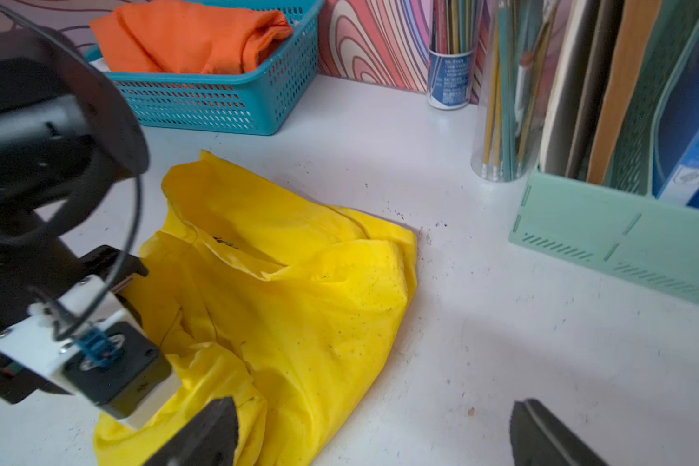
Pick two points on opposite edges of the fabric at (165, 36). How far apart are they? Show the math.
Actual span ≈ 28.0 cm
Opposite edges: (95, 35), (285, 39)
Span in pixels = √((285 - 95)² + (39 - 35)²) = 190 px
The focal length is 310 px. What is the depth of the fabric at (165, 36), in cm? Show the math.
Distance from the camera = focal length · actual span / span in pixels = 310 · 28.0 / 190 = 45.7 cm
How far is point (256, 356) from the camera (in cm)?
27.2
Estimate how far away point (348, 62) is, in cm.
57.0
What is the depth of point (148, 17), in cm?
43.7
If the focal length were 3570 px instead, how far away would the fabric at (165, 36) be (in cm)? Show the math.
Distance from the camera = focal length · actual span / span in pixels = 3570 · 28.0 / 190 = 526.1 cm
